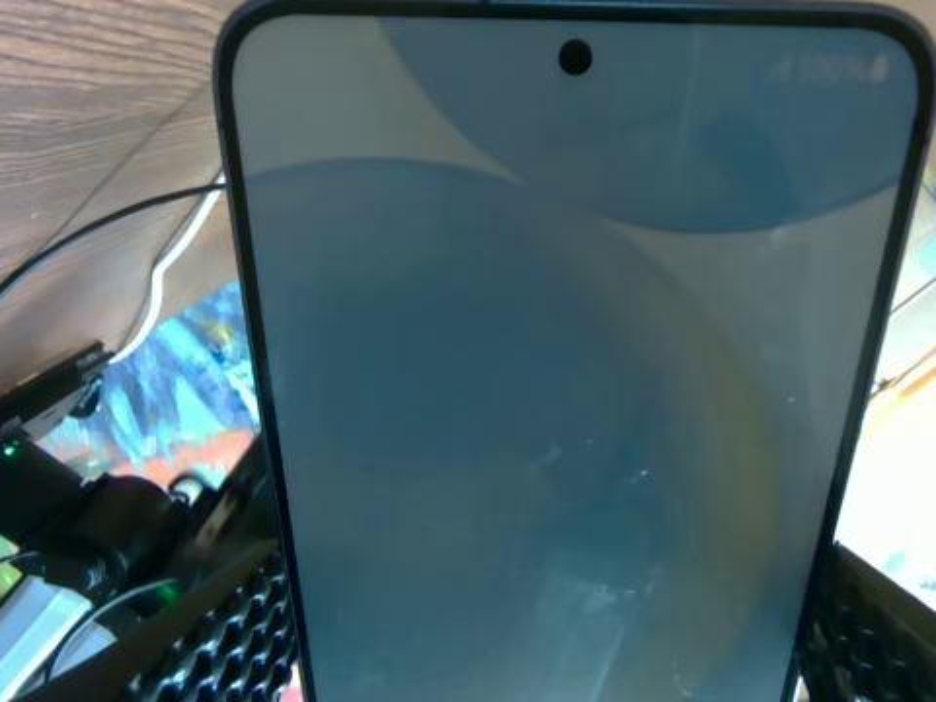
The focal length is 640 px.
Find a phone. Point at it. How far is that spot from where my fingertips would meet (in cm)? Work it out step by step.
Where the fingertips would meet: pixel (525, 576), depth ≈ 9.5 cm
Phone: pixel (572, 195), depth ≈ 7.2 cm
Ahead = object depth − fingertip depth = 7.2 − 9.5 = -2.3 cm
Right of the fingertips ≈ 0.5 cm
Down from the fingertips ≈ -5.1 cm
Total distance = √(ahead² + right² + down²) = √((-2.3)² + 0.5² + (-5.1)²) = 5.6 cm
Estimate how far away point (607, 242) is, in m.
0.074
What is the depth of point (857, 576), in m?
0.080
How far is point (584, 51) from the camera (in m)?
0.066
